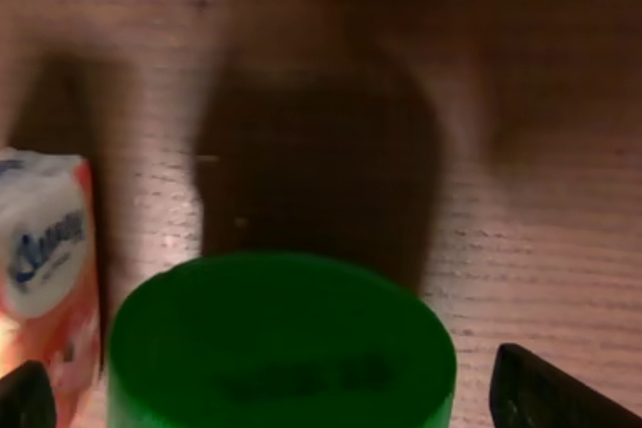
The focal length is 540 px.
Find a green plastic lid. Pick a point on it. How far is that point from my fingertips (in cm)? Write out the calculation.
Where the fingertips would meet: pixel (257, 402), depth: about 9.5 cm
Green plastic lid: pixel (285, 358), depth: about 9.3 cm
Forward = object depth - fingertip depth = 9.3 - 9.5 = -0.2 cm
Right of the fingertips: about 0.5 cm
Down from the fingertips: about -0.8 cm
Distance = sqrt(forward^2 + right^2 + down^2) = sqrt((-0.2)^2 + 0.5^2 + (-0.8)^2) = 1.0 cm
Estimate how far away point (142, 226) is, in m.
0.141
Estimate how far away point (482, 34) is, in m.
0.112
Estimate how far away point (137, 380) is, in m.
0.087
